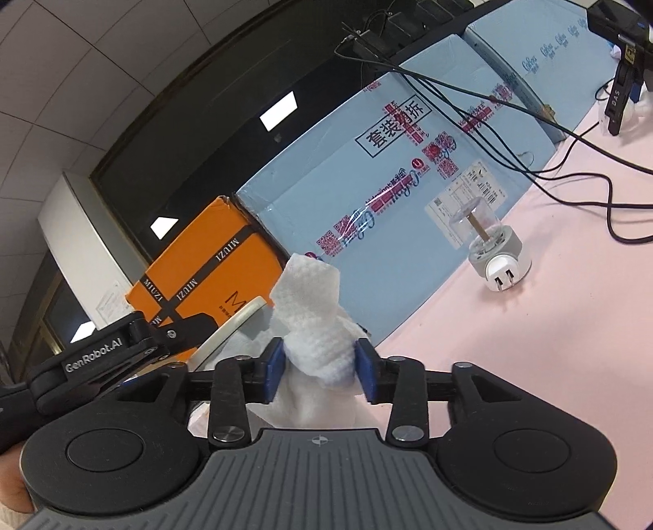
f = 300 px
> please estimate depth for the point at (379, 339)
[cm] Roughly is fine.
roughly 40 centimetres
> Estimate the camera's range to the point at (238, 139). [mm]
roughly 2705 millimetres
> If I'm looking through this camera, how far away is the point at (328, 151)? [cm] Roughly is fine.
roughly 39 centimetres
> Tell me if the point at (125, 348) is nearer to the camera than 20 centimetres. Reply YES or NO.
YES
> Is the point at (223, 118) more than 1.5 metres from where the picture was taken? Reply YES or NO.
YES
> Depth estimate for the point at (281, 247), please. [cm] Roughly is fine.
roughly 39 centimetres
